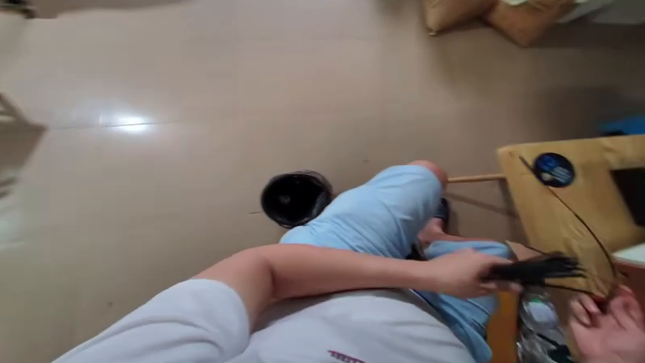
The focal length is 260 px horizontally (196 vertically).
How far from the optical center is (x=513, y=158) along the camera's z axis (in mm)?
510

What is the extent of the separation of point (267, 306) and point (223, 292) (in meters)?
0.11

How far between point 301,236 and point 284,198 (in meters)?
0.68

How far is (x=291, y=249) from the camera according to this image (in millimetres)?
392

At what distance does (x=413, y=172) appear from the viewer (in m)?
0.55

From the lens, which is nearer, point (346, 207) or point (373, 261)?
point (373, 261)

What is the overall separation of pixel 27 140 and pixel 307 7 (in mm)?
1641

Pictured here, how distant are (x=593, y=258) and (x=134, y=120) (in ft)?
5.73

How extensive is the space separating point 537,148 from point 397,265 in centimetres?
44.5

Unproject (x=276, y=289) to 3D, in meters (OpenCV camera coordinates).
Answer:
(-0.056, 0.173, 0.364)

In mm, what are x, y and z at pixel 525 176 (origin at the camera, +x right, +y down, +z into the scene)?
(428, -13, 515)

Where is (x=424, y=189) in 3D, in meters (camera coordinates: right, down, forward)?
(0.208, 0.020, 0.521)

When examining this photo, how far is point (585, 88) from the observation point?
146.0cm

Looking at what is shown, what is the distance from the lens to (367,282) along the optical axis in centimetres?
38.1

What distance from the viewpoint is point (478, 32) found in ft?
4.50

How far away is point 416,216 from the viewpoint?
1.719ft

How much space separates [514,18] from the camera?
1.22 m

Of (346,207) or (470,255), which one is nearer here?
(470,255)

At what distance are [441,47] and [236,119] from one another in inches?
56.71

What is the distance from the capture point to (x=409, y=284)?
383 mm
